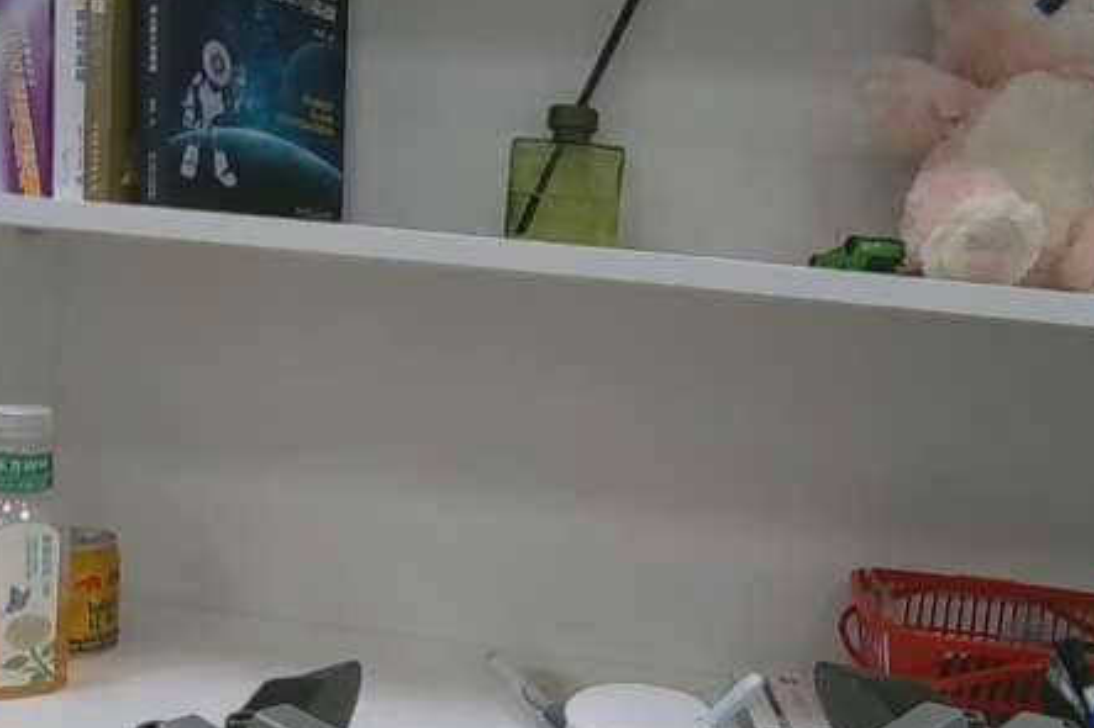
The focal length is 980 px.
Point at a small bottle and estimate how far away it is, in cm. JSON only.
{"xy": [571, 208], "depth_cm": 74.2}
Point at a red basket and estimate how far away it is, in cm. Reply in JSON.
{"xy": [976, 652], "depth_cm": 60.0}
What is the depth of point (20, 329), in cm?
78.4
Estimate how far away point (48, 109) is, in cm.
63.7
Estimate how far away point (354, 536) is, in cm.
83.8
